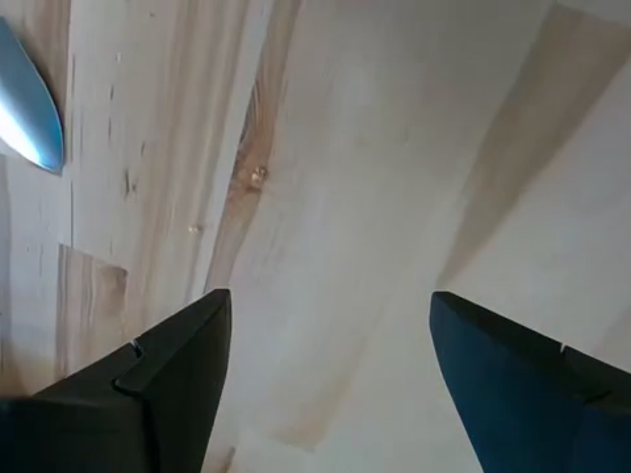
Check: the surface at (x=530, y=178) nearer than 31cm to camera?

yes

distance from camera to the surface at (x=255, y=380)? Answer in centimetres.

about 23.7cm

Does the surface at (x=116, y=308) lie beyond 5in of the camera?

yes

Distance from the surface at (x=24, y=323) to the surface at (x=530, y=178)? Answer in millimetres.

about 295mm

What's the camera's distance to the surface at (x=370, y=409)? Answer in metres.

about 0.229m

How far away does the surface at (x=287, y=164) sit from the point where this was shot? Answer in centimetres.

about 18.6cm

